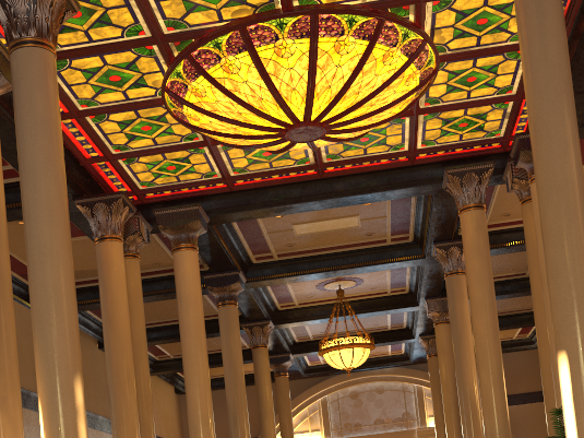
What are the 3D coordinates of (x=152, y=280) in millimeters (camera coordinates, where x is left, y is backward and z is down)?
(2535, -17550, 1094)

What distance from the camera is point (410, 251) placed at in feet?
56.7

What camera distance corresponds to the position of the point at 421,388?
28.3 meters

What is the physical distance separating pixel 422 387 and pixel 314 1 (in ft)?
66.8

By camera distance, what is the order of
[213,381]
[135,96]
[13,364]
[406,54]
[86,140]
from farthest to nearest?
[213,381] > [86,140] > [135,96] > [406,54] > [13,364]

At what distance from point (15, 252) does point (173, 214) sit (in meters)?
3.48

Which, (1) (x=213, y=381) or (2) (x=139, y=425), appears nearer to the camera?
(2) (x=139, y=425)

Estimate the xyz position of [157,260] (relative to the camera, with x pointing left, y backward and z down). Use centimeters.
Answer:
(230, -1665, 71)

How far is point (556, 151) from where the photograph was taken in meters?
7.30

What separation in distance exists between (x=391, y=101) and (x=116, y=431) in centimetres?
515

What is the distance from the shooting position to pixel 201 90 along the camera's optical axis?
33.8 ft

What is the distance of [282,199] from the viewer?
13.8 meters

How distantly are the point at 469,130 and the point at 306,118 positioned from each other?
3157mm

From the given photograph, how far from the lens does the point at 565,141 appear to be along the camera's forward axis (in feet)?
24.0

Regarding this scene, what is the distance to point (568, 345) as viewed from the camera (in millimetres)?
6884

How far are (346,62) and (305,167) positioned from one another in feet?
11.4

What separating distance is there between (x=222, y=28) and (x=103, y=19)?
3.59ft

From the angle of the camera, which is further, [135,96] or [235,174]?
[235,174]

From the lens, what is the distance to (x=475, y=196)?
1311 centimetres

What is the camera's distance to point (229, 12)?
958 cm

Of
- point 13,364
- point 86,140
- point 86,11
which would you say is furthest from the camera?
point 86,140

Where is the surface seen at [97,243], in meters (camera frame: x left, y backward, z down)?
(2.52, -12.64, 0.32)

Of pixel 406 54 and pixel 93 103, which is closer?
pixel 406 54
